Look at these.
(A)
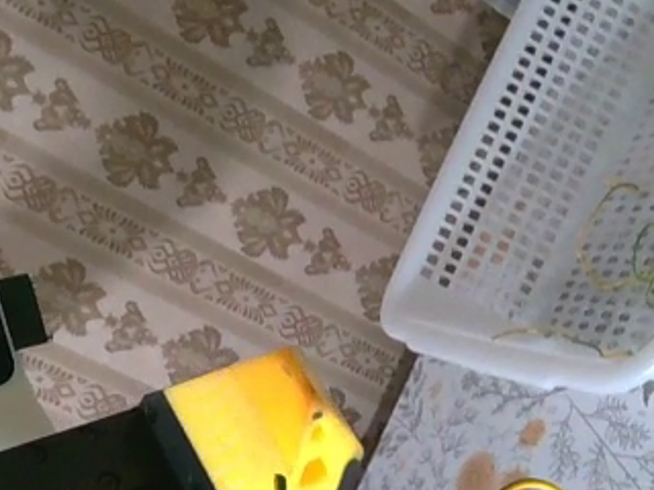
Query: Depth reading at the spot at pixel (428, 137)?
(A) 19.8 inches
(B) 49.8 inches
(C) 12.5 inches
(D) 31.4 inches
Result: (D)
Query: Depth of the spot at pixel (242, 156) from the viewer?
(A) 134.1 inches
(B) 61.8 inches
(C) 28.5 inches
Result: (C)
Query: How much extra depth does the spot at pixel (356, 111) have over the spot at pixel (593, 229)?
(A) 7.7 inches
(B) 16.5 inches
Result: (A)
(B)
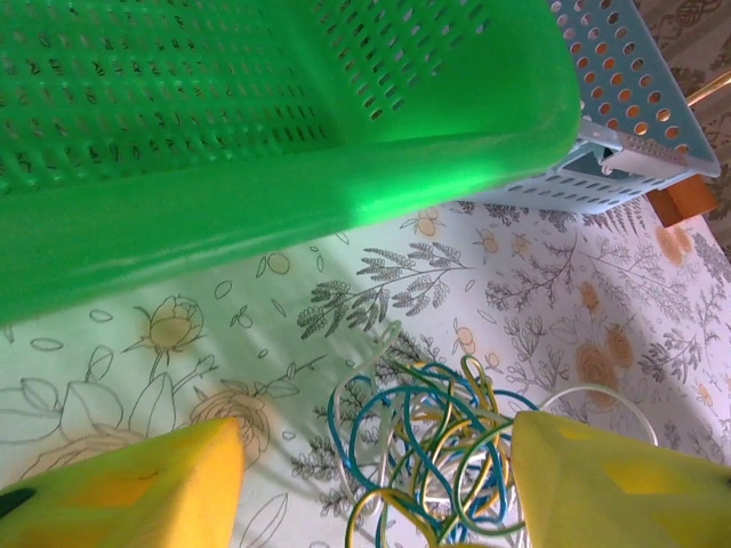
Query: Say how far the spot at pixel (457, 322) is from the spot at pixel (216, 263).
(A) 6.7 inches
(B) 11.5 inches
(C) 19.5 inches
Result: (A)
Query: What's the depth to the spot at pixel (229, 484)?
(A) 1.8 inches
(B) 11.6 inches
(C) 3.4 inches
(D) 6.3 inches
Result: (C)
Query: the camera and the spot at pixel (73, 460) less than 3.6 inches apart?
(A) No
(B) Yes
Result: (A)
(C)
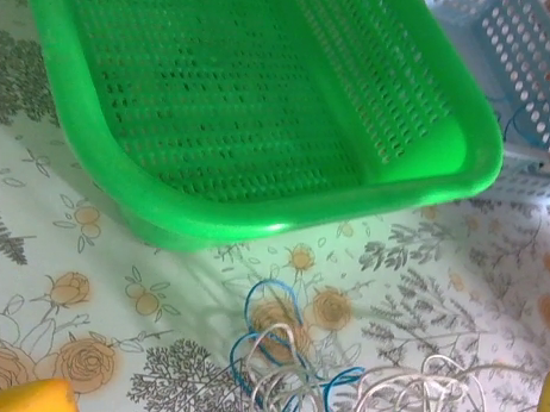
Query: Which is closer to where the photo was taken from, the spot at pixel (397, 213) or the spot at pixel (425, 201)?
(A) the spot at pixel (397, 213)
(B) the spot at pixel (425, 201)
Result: (B)
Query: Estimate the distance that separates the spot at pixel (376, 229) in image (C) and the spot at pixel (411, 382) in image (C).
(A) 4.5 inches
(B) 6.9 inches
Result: (A)
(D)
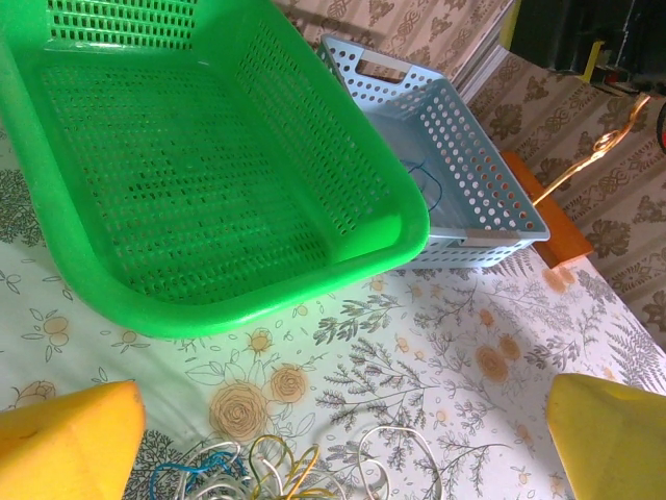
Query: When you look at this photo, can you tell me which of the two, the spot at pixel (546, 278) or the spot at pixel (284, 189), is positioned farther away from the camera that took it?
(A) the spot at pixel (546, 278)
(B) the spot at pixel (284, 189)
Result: (A)
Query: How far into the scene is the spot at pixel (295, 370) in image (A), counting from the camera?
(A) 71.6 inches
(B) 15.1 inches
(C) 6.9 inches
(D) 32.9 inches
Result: (C)
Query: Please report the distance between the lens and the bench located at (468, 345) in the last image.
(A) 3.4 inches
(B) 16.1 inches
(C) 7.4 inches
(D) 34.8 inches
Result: (B)
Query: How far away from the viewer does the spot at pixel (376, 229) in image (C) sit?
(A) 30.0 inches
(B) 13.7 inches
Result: (B)
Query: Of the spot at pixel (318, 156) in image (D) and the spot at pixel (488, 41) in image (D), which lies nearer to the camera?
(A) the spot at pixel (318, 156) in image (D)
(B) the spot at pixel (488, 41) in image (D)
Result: (A)
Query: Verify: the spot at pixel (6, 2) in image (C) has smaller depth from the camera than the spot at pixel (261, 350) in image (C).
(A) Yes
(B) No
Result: (B)
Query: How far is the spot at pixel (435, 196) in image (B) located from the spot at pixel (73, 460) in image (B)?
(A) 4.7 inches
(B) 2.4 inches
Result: (A)
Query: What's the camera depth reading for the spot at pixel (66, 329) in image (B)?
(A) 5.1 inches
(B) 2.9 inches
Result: (A)
